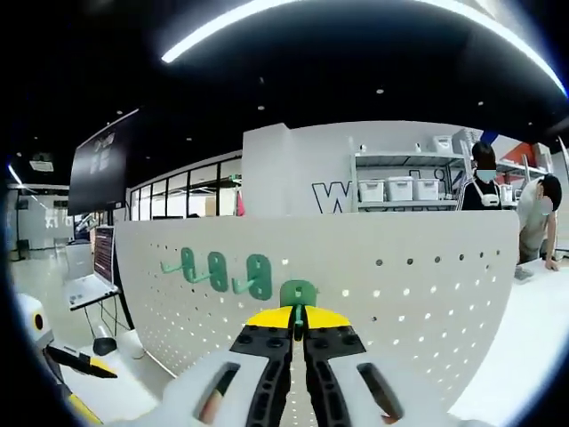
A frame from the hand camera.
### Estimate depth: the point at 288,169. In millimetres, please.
2709 millimetres.

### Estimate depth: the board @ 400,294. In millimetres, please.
127 millimetres.

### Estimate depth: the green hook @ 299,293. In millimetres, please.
122 millimetres.

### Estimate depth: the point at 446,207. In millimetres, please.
1907 millimetres.

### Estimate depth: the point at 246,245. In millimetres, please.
170 millimetres.

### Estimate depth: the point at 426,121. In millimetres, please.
2132 millimetres.

